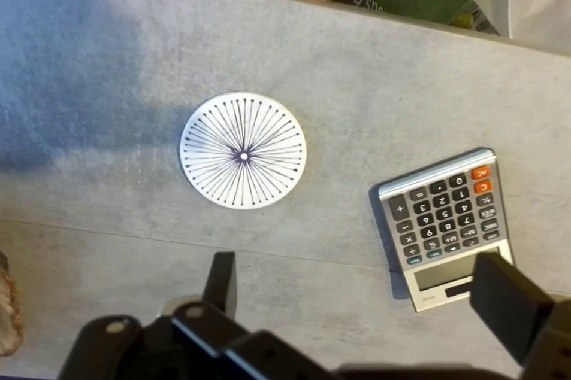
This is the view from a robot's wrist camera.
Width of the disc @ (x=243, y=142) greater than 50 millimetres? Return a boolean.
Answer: true
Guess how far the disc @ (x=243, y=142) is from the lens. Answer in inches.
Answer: 14.1 inches
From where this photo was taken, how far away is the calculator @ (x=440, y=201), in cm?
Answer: 38.5 centimetres
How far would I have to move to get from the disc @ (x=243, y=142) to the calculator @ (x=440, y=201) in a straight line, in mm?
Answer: 179 millimetres
